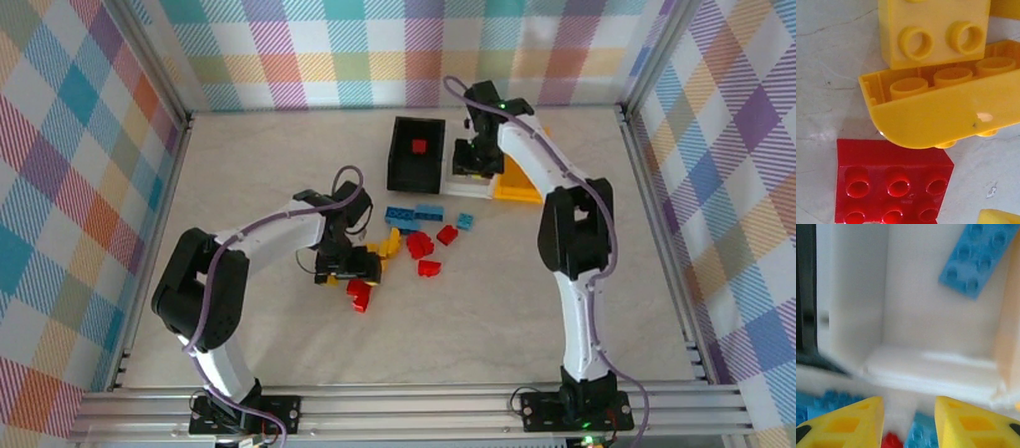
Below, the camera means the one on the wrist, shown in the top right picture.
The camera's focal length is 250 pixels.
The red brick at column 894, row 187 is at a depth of 0.10m.
